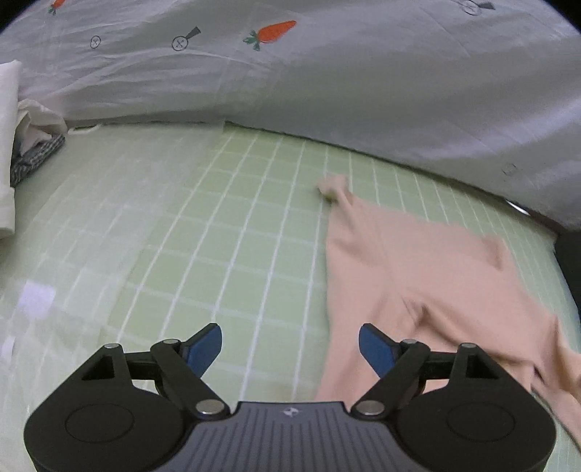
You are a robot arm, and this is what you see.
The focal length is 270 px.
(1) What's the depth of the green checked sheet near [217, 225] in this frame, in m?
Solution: 0.279 m.
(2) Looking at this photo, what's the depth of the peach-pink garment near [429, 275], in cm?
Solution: 28.2 cm.
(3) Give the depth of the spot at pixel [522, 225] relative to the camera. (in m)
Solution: 0.406 m.
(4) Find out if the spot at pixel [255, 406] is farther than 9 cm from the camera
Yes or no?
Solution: No.
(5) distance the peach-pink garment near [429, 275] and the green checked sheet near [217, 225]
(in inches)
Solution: 9.4 in.
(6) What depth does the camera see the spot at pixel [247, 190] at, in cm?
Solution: 31.6 cm.
